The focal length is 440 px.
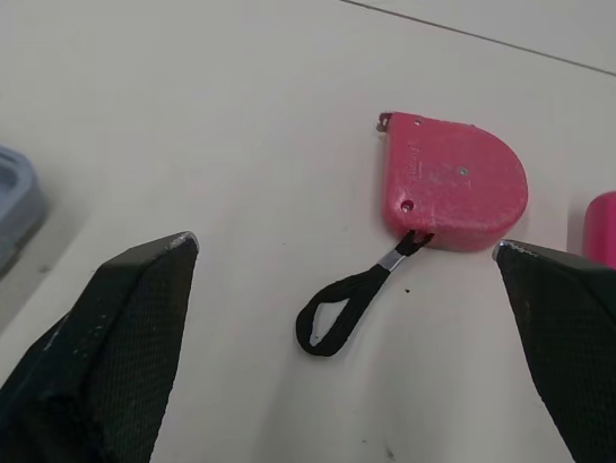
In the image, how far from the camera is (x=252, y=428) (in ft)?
0.45

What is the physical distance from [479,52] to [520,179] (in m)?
0.12

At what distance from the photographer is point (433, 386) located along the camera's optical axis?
0.15 meters

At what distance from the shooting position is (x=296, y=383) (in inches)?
5.75

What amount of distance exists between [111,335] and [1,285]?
11.8 centimetres

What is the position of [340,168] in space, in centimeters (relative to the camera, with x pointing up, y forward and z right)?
(2.9, 20.0, 1.5)

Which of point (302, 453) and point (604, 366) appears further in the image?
point (302, 453)

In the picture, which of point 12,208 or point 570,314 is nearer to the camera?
point 570,314

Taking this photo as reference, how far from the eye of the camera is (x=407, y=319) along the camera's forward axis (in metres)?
0.16

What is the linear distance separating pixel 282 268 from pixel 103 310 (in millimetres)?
105

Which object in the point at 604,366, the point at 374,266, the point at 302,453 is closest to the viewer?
the point at 604,366

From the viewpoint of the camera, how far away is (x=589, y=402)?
2.71 inches

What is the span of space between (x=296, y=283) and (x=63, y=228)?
0.09 meters

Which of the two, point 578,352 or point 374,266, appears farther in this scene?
point 374,266

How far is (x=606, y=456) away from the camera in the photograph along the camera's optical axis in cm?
6.5

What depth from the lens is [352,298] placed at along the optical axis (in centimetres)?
16.1

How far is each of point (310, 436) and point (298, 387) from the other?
15 millimetres

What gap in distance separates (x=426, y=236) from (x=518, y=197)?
0.04 m

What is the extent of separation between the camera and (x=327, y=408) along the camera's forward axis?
143 mm

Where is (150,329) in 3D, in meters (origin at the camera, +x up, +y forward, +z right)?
(-0.017, 0.075, -0.026)

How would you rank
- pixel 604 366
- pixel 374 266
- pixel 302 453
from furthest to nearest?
pixel 374 266 → pixel 302 453 → pixel 604 366

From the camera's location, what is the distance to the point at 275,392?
0.14 meters

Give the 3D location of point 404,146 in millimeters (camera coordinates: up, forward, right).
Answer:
(35, 182, 40)
